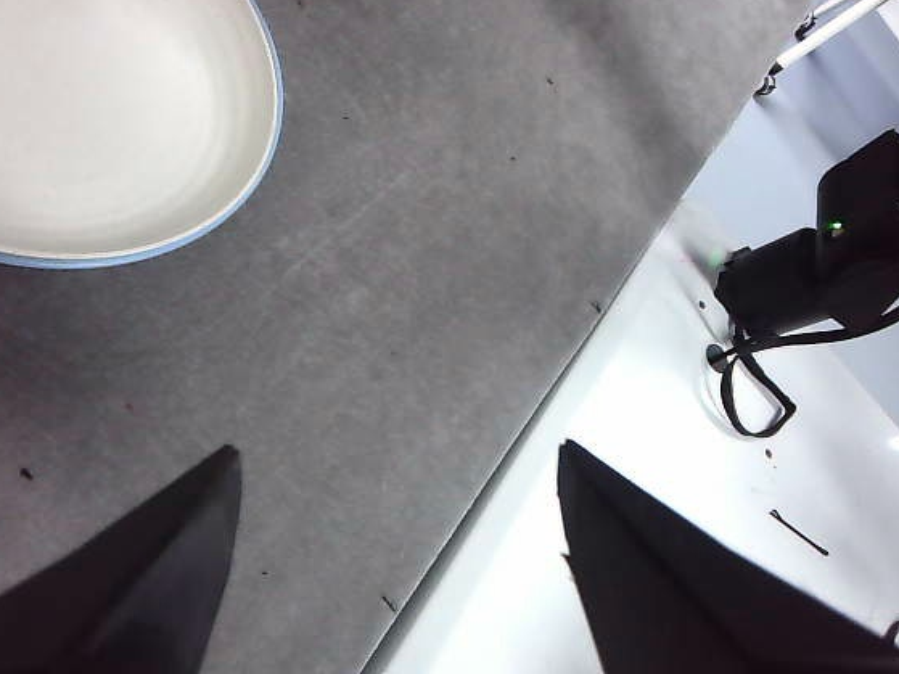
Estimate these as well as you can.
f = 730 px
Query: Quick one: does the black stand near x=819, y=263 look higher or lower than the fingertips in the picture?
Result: Higher.
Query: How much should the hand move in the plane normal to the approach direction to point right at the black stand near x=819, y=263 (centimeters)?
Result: Right 26.7 cm, down 7.9 cm.
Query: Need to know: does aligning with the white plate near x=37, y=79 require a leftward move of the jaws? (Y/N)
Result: Y.
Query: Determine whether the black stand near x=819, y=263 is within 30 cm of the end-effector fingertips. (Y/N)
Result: N.
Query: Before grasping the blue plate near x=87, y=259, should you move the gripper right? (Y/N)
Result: N.
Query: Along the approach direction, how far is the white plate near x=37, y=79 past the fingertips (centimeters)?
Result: Roughly 21.5 cm.
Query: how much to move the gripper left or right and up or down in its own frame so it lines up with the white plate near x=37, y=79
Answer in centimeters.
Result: Left 15.5 cm, up 4.5 cm.
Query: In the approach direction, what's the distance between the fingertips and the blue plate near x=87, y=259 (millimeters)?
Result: Roughly 144 mm.
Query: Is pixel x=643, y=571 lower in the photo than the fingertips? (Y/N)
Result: Y.
